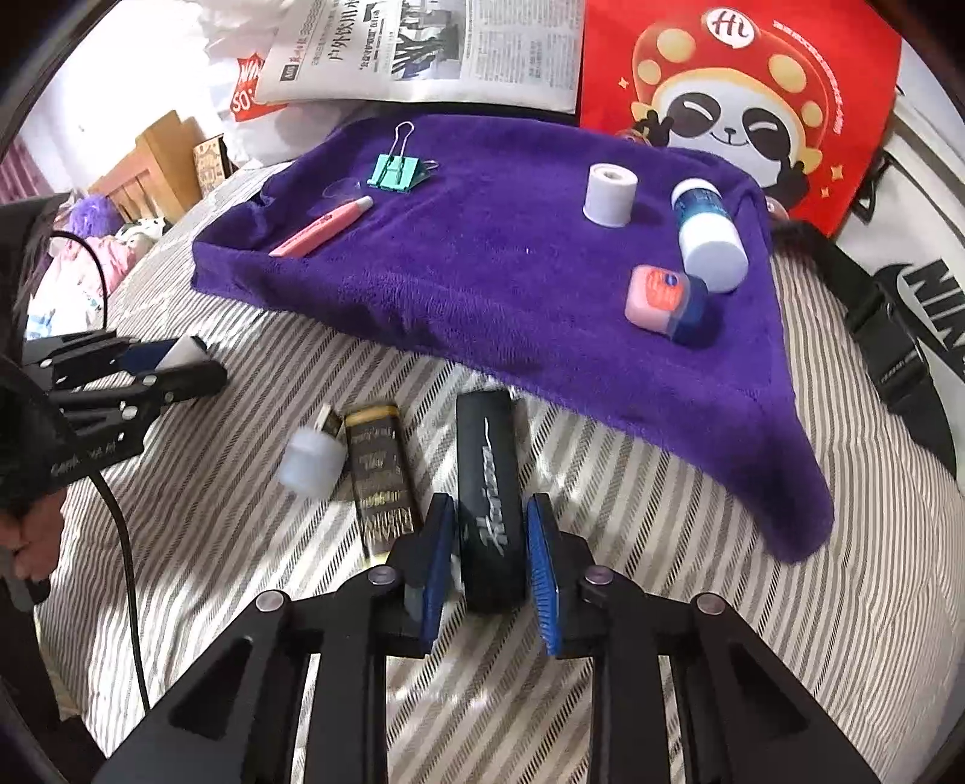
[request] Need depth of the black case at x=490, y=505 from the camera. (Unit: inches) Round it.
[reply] 5 inches
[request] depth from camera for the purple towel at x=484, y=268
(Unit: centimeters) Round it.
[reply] 18 centimeters
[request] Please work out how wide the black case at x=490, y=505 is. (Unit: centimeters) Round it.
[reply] 2 centimeters
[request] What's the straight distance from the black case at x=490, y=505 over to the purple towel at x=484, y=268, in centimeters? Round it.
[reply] 12 centimeters
